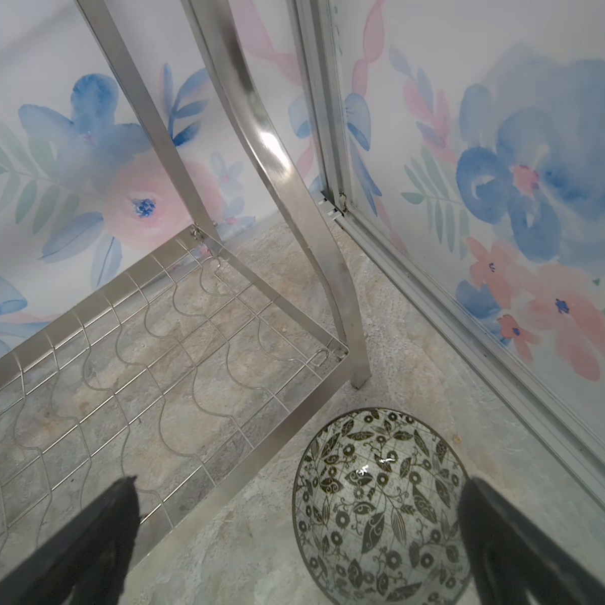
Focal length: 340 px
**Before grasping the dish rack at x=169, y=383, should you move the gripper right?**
No.

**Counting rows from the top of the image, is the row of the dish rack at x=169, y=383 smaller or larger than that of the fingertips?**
Smaller.

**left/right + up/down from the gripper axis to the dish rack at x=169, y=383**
Left: 141 millimeters, down: 158 millimeters.

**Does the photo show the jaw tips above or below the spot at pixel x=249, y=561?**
Above.

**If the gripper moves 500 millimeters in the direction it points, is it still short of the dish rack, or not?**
No.

